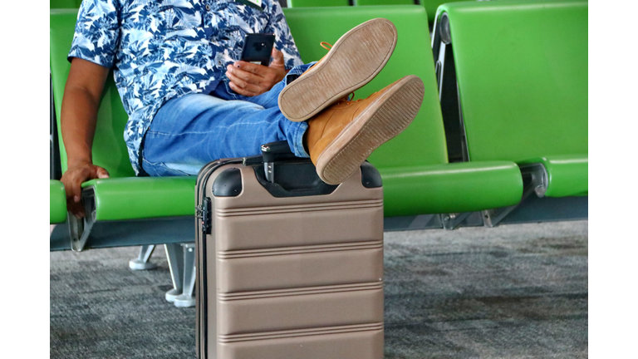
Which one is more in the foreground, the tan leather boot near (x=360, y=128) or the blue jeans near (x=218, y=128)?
The tan leather boot is in front.
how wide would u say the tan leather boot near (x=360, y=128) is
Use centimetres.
About 12.7 cm across.
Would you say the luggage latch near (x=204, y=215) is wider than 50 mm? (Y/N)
N
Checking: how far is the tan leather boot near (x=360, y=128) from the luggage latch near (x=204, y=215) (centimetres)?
Straight line: 42.8 cm.
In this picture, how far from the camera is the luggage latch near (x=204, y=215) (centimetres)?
It's 219.4 cm away.
